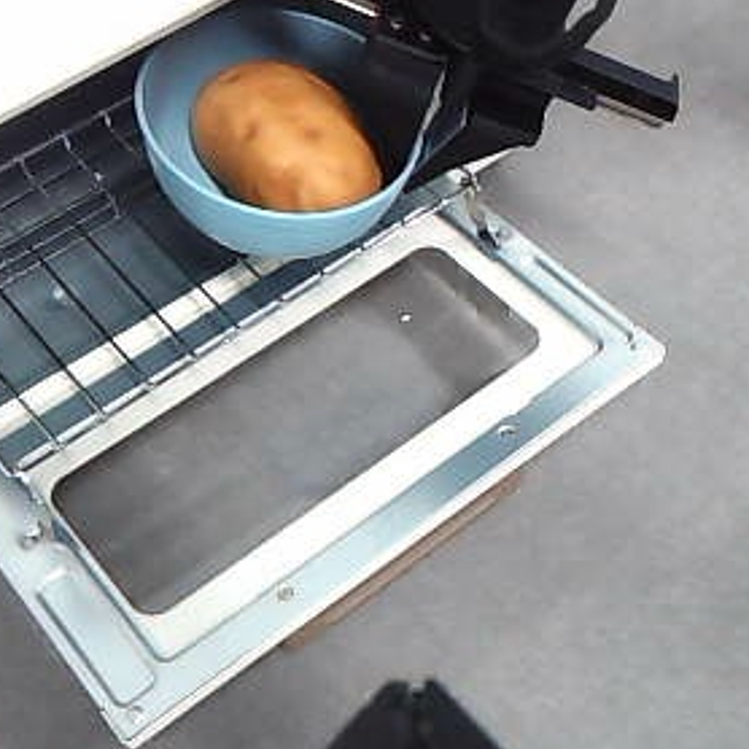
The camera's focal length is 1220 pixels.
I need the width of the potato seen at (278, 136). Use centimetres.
Approx. 6.6 centimetres
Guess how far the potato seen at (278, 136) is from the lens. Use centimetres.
Approx. 51.4 centimetres
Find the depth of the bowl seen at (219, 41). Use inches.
Approx. 21.2 inches
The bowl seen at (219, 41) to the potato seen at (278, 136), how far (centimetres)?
Approx. 6.1 centimetres
